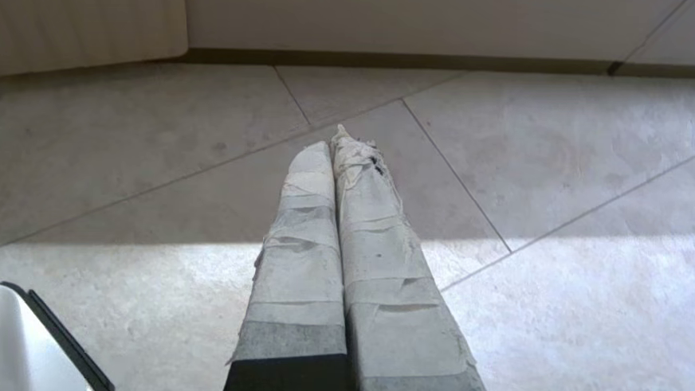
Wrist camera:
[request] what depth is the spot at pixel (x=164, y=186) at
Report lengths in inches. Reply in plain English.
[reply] Looking through the camera, the spot at pixel (x=164, y=186) is about 31.3 in away.
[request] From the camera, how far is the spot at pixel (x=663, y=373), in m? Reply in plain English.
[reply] The spot at pixel (x=663, y=373) sits 0.828 m from the camera.
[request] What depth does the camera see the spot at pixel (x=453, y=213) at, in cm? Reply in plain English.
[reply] Seen from the camera, the spot at pixel (x=453, y=213) lies at a depth of 87.6 cm.
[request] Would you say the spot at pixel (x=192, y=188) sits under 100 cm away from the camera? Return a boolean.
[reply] True
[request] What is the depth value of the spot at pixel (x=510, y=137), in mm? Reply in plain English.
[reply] The camera is separated from the spot at pixel (x=510, y=137) by 966 mm.
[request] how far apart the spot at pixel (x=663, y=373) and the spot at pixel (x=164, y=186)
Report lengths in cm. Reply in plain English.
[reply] The spot at pixel (x=164, y=186) lies at a distance from the spot at pixel (x=663, y=373) of about 81.3 cm.
